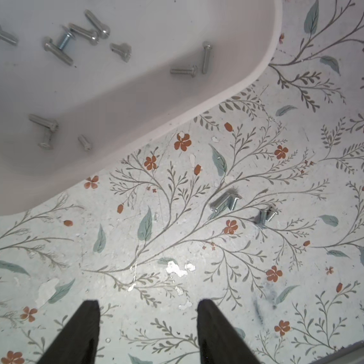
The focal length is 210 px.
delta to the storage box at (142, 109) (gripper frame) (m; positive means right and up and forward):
-0.01, +0.06, +0.14
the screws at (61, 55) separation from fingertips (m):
0.19
